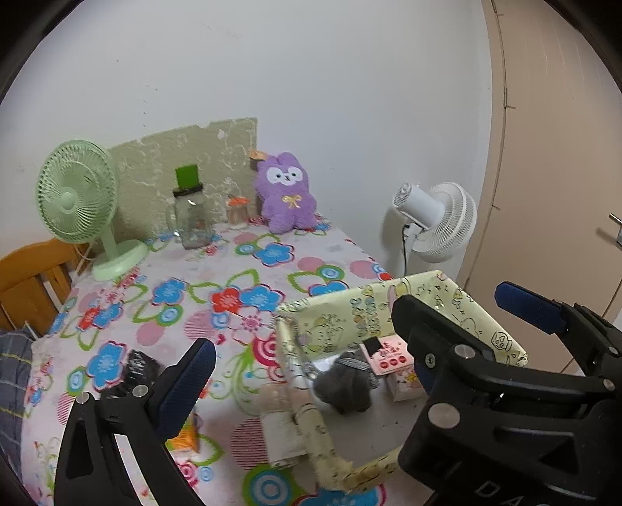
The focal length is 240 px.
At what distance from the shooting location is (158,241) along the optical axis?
1.776ft

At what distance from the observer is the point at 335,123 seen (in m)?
0.60

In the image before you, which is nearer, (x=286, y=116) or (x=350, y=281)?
(x=350, y=281)

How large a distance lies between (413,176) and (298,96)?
0.51m

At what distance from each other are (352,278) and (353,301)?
0.19 metres

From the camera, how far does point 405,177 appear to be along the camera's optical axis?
78.5 cm

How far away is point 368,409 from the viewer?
0.21 meters

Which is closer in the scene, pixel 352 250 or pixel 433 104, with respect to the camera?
pixel 352 250

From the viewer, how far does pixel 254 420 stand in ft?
0.67

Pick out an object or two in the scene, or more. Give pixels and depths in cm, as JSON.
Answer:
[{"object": "box", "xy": [482, 311], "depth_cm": 19.6}, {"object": "grey sock", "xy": [342, 385], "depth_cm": 20.1}]

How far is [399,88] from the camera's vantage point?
1.914 feet

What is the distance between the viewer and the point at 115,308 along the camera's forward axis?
325 mm

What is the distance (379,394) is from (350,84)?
2.469 feet

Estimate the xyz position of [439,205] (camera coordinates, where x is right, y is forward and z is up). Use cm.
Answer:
(39.9, 66.5, 21.3)

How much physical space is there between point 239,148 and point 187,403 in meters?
0.62

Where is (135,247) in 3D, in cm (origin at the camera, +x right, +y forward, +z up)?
(-44.3, 47.2, 6.2)

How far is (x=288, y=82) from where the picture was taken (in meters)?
0.49

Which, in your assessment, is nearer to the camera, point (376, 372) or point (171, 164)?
point (376, 372)
